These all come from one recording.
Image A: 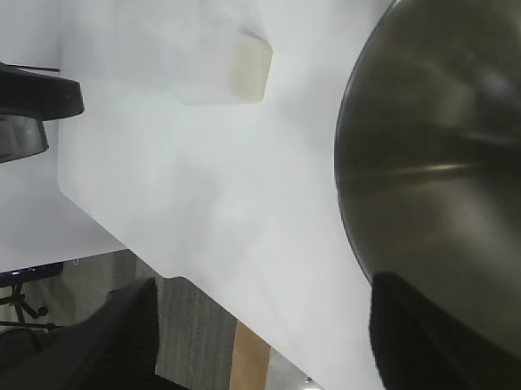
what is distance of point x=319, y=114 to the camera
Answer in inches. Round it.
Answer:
roughly 14 inches
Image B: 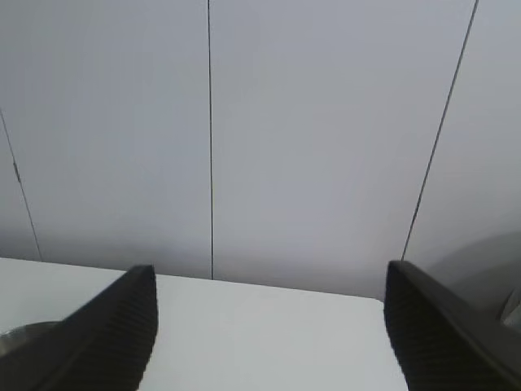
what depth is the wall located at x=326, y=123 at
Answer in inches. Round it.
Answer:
roughly 28 inches
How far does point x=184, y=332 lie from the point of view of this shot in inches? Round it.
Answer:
roughly 28 inches
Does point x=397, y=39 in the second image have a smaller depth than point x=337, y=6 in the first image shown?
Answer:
no
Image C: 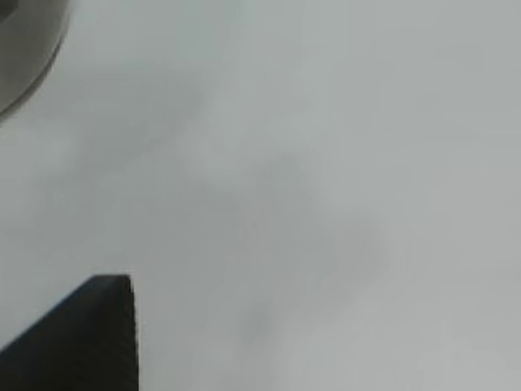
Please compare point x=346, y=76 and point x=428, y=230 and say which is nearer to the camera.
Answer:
point x=428, y=230
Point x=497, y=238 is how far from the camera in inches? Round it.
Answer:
roughly 14 inches
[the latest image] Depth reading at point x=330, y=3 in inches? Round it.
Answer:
roughly 18 inches
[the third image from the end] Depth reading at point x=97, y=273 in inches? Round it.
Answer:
roughly 94 inches
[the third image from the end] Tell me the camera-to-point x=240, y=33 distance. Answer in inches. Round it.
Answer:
roughly 16 inches
